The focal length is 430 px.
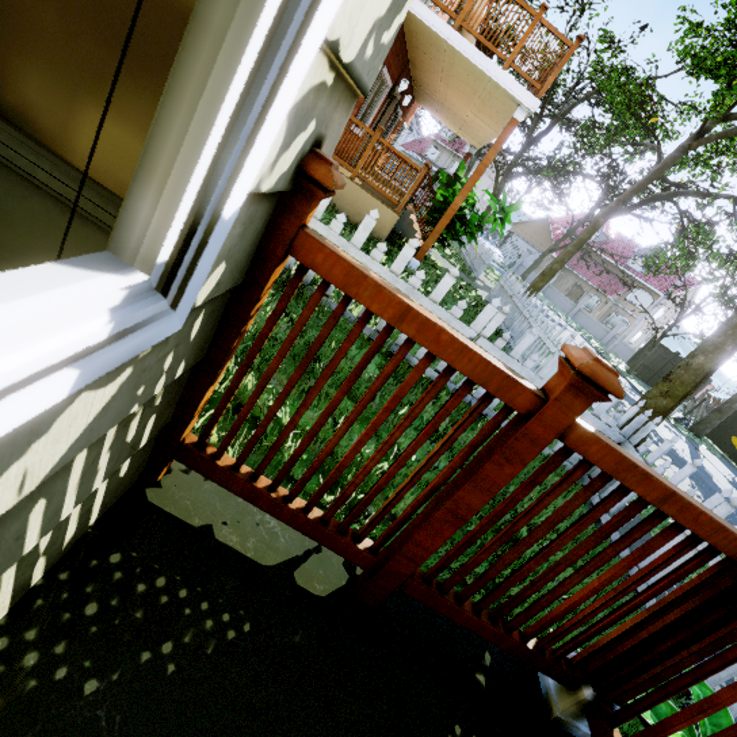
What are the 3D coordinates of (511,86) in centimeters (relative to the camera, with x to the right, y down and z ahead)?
(258, -506, 784)

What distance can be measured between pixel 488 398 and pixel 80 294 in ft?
3.06

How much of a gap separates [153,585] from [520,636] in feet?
4.04

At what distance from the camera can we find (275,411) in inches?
49.6

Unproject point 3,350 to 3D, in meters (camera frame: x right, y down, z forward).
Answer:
(-0.39, -0.02, 0.47)

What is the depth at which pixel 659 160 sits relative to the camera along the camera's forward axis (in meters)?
17.7

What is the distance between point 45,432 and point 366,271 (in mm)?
726

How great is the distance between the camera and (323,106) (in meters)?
0.88

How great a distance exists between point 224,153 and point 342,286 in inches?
18.7

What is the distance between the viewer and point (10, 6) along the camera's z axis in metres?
1.04

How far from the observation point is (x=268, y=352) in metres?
3.17

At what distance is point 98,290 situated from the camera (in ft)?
1.92

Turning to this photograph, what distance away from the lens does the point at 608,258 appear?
44.9 meters

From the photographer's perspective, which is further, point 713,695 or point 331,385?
point 331,385

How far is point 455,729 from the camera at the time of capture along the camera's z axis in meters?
1.30

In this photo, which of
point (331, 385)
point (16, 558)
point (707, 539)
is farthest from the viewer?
point (331, 385)

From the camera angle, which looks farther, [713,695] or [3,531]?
[713,695]

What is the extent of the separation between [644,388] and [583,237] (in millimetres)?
11425

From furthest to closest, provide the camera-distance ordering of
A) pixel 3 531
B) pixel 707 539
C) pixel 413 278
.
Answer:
1. pixel 413 278
2. pixel 707 539
3. pixel 3 531

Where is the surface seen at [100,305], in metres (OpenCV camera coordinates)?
(-0.36, -0.09, 0.60)

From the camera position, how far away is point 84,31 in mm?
1038

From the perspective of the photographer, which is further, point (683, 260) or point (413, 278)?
point (683, 260)

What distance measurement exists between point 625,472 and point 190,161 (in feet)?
4.08
